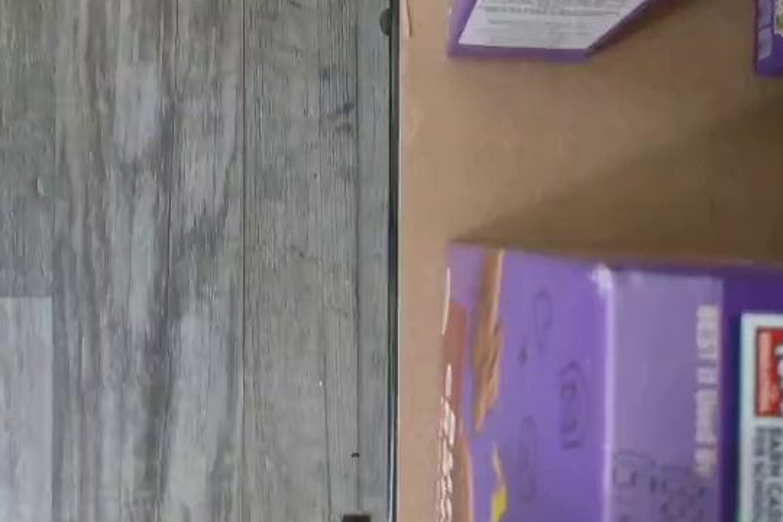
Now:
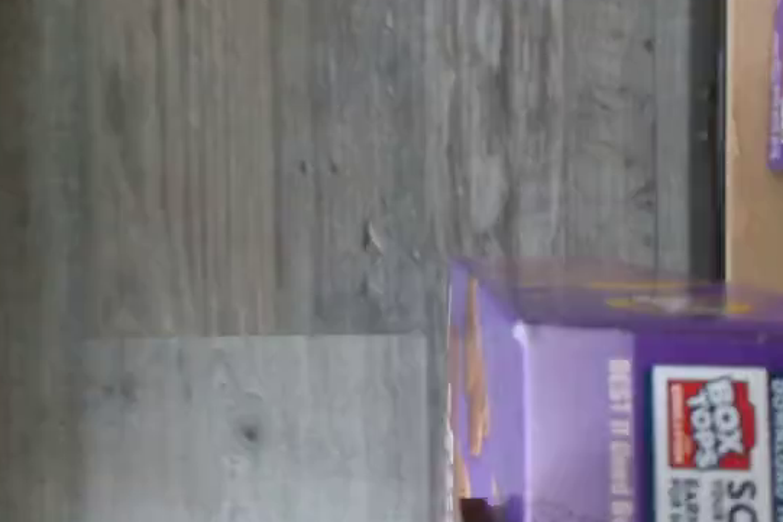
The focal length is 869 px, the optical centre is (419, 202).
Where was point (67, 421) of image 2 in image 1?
out of view
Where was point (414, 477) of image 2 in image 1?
[33, 486]
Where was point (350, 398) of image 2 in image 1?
out of view
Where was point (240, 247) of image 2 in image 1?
out of view
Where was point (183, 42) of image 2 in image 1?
out of view
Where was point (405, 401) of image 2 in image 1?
[23, 383]
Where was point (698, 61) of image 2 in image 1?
out of view
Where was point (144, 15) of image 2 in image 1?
out of view
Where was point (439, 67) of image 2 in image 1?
out of view
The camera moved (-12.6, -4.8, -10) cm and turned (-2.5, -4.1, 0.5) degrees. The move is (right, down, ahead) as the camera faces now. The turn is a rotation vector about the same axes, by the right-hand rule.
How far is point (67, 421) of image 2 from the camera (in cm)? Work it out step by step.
In image 1: out of view, so can't triangulate
Estimated depth ≈ 47.1 cm
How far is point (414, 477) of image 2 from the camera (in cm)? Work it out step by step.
In image 1: (33, 486)
Lens distortion: small
With the camera's turn undone = (33, 486) rotated by (2.5, 4.1, -0.5) degrees = (112, 440)
Disparity in x = 112 - 414 = -302 px
Pixels from centre = 112 - 419 = -307 px
Depth = (focal length * move right - pixels from centre * move ahead) / disparity = (869 * (-12.6) - (-307) * (-10)) / (-302) = (-10949.4 - 3070) / (-302) = -14019.4 / (-302) = 46.4 cm
